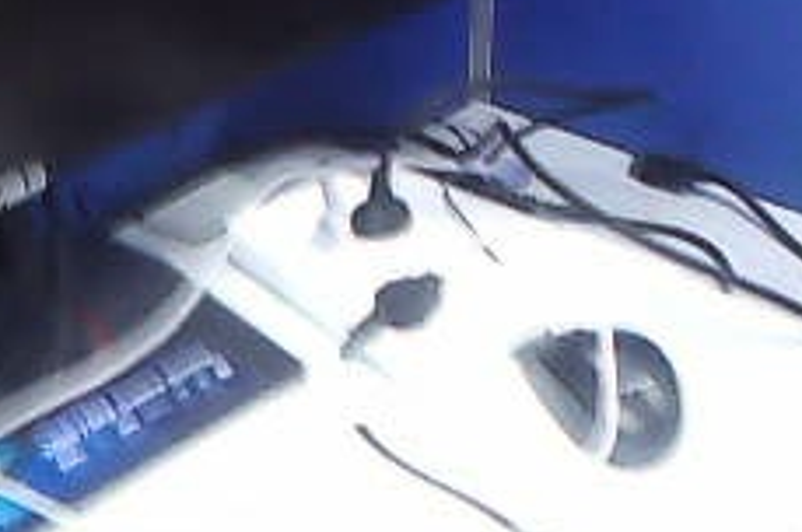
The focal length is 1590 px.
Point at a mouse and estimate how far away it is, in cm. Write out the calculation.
Pixel: (621, 418)
Edge pixels: (560, 423), (665, 353)
Apparent size = √((665 − 560)² + (423 − 353)²) = 126 px
Real size ≈ 6.1 cm
Depth = focal length × real size ÷ apparent size = 1590 × 6.1 ÷ 126 = 77.0 cm
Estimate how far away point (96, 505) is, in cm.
76.0
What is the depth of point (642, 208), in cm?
106.7
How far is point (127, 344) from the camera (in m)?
0.863
